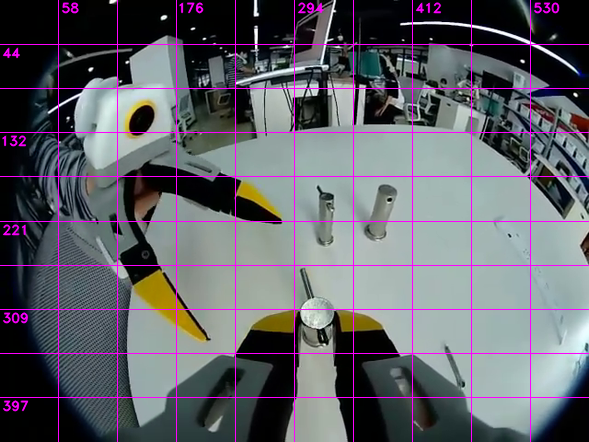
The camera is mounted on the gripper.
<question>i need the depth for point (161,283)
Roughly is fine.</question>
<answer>It's roughly 8 cm from the lens.</answer>
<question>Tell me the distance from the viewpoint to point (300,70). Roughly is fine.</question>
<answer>Close to 40 cm.</answer>
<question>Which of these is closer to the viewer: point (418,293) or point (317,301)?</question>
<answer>point (317,301)</answer>
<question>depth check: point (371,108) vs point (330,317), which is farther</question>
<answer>Point (371,108) sits farther back.</answer>
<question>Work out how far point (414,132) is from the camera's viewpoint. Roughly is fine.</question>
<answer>I'd say 50 cm.</answer>
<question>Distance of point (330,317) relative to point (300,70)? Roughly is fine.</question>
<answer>It's about 55 cm.</answer>
